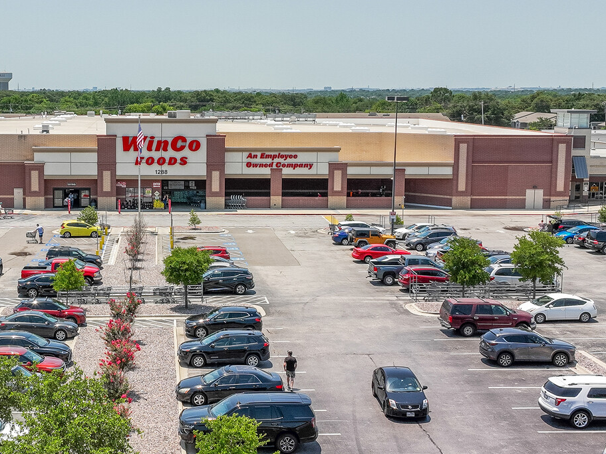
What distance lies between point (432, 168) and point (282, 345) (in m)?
45.4

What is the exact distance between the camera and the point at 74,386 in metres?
17.0

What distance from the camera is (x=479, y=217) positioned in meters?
71.6

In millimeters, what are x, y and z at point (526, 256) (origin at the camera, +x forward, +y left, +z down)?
(41742, -9357, 1245)

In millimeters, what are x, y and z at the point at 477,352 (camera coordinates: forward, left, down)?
(33260, -5853, 4292)

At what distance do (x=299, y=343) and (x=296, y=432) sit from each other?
10.5 meters

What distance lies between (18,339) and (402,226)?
37926 millimetres

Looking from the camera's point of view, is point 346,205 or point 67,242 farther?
point 346,205

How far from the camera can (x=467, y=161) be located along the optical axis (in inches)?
3003

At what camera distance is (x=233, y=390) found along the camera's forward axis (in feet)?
85.9

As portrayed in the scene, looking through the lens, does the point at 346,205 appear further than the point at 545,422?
Yes

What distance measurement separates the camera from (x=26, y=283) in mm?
40086

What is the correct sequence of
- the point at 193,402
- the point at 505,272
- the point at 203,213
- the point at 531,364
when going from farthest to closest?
the point at 203,213 → the point at 505,272 → the point at 531,364 → the point at 193,402

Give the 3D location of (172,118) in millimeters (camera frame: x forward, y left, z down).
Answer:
(71688, 10011, -8377)

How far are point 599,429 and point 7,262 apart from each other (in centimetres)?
3238

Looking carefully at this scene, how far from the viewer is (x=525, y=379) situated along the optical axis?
30.3 meters

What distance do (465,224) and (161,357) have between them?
4023cm

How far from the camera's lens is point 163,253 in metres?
52.7

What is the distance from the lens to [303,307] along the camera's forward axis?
39.4m

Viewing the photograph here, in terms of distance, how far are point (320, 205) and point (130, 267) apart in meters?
29.5

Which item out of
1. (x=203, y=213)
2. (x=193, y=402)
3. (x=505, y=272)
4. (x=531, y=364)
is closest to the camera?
(x=193, y=402)

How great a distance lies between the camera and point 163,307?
38791mm

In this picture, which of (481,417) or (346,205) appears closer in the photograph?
(481,417)
